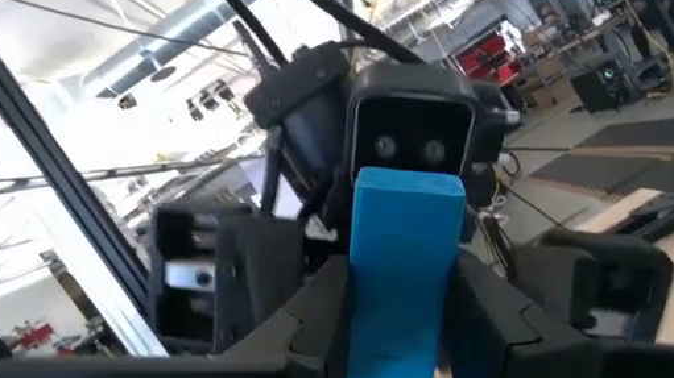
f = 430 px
Looking at this photo, what's the depth of pixel [621, 102] (cm)? Use a full sentence.
Pixel [621, 102] is at a depth of 447.9 cm.
What's the distance to pixel [389, 5] from the camera position (cm)? Use a full sentence.
The distance between the lens and pixel [389, 5] is 499.9 cm.
what depth is pixel [362, 203] at
Give it in cm. Use a full sentence.
The range from the camera to pixel [362, 203] is 9.0 cm.
